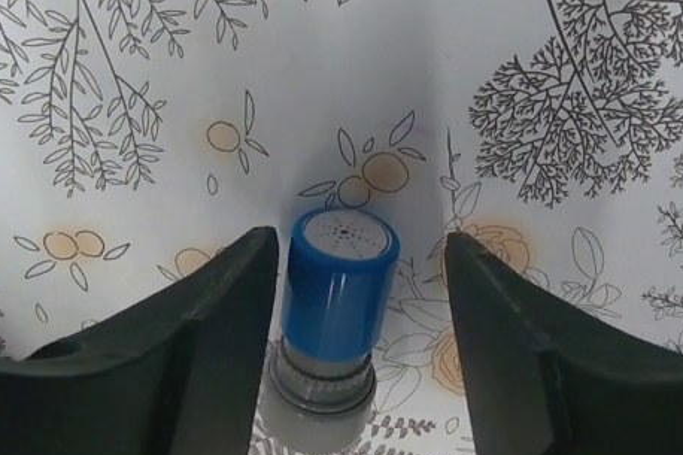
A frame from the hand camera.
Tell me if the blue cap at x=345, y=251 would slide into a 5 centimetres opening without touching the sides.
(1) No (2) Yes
(2)
